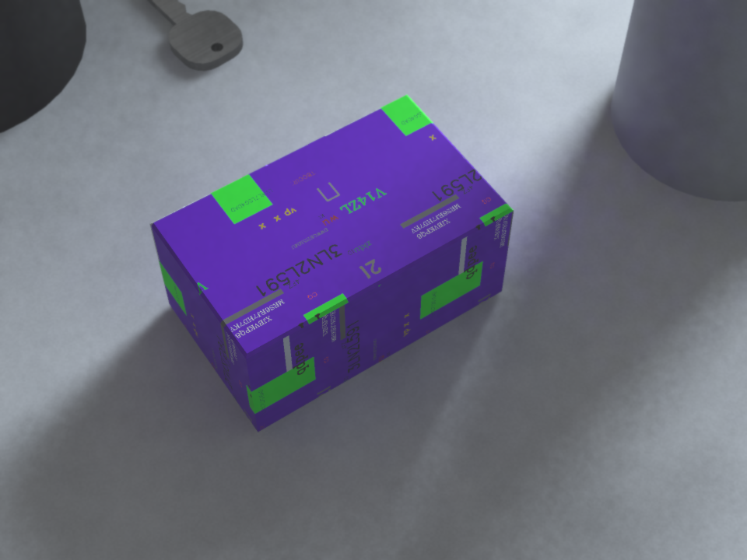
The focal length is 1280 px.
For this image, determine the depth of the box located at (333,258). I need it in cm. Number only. 32.3
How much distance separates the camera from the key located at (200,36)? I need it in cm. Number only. 41.7
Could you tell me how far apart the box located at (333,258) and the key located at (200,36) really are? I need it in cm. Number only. 12.8
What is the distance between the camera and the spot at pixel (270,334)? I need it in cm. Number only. 31.0
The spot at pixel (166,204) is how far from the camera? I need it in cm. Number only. 38.2
